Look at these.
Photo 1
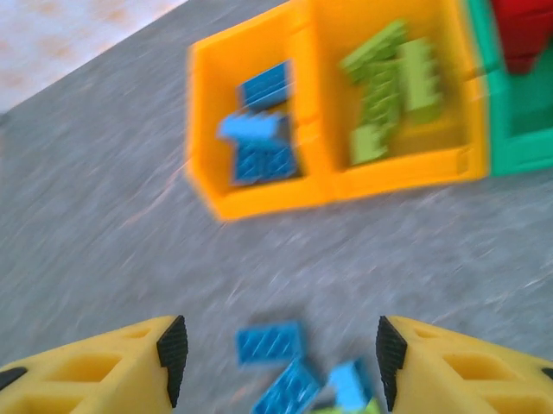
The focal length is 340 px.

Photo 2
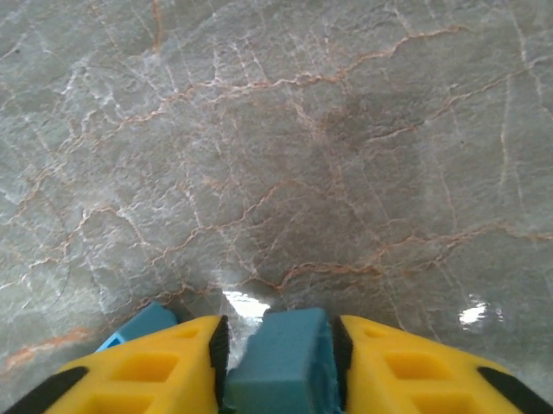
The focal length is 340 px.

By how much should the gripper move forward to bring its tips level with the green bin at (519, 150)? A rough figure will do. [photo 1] 15 cm
